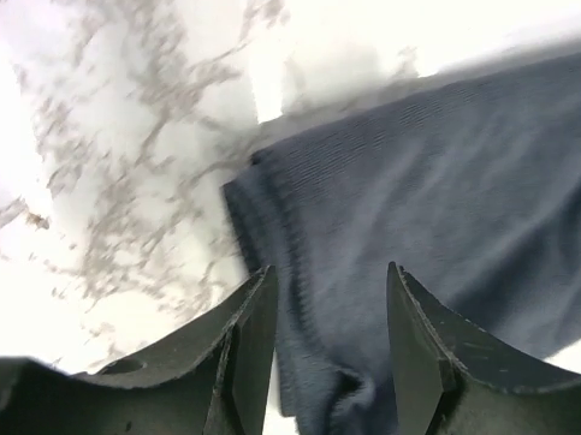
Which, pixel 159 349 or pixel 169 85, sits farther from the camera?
pixel 169 85

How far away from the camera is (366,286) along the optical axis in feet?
0.671

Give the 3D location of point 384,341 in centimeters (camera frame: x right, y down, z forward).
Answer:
(4.4, 5.9, 21.8)

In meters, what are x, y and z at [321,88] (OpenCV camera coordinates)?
(0.012, -0.049, 0.180)

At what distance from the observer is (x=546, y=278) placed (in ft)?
0.759

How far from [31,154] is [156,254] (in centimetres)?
5.4

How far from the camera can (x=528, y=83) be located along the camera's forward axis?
0.636 feet

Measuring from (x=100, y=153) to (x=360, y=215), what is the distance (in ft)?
0.312

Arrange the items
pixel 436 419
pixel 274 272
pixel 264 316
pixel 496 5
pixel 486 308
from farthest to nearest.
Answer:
1. pixel 486 308
2. pixel 496 5
3. pixel 274 272
4. pixel 264 316
5. pixel 436 419

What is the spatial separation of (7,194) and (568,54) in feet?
0.762

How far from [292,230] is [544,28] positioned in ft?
0.483

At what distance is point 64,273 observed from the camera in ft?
0.580

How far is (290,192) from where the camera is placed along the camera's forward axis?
16.4cm

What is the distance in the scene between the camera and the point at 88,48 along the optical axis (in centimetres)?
15.1

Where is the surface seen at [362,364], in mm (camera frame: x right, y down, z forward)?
(33, 68, 215)

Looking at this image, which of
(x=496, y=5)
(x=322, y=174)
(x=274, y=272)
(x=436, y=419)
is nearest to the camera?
(x=436, y=419)

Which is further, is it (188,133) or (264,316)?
(188,133)

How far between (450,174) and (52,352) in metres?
0.174

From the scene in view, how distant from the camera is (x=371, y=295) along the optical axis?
20.8cm

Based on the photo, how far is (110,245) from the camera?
17.8cm

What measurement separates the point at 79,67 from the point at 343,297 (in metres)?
0.128

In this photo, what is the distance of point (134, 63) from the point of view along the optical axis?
157 millimetres

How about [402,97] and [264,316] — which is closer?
[264,316]
